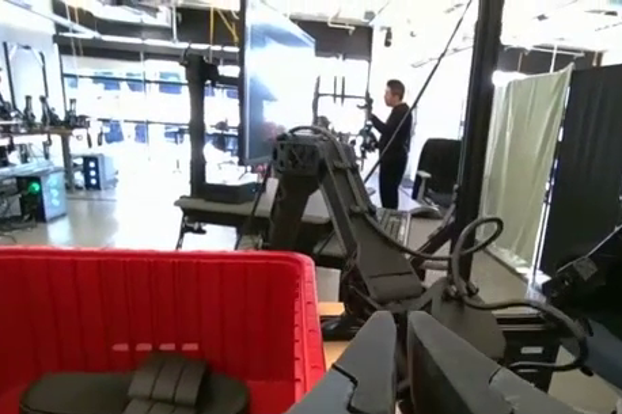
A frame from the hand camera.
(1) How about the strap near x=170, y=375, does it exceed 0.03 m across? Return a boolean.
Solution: true
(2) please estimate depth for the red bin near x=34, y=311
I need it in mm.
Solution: 585 mm
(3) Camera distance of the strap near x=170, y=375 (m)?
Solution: 0.574 m
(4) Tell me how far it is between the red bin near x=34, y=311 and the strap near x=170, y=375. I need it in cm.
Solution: 20.6 cm
